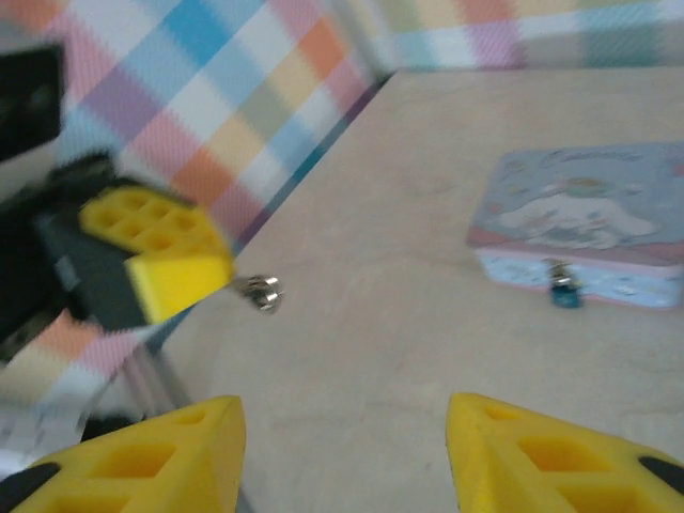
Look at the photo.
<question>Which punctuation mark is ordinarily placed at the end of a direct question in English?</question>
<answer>A question mark is ordinarily placed at the end of a direct question in English.</answer>
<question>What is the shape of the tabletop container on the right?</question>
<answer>Rectangular, with rounded corners</answer>
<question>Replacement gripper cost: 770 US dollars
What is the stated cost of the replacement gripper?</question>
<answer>The stated cost of the replacement gripper is 770 US dollars.</answer>
<question>how far between pixel (652, 150) and the key at (260, 291)
Measure in meters.</question>
<answer>roughly 0.377 m</answer>
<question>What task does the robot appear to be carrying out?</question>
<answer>Apparently unlocking a small box</answer>
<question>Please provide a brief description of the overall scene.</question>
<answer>A pale tabletop is shown with a decorated light blue and pink box on the right, fastened at the front with a small teal lock. On the left, a black robotic arm with a yellow gripper holds a small metallic object, while two yellow gripper fingers appear at the bottom. Multicoloured checked fabric is visible in the background.</answer>
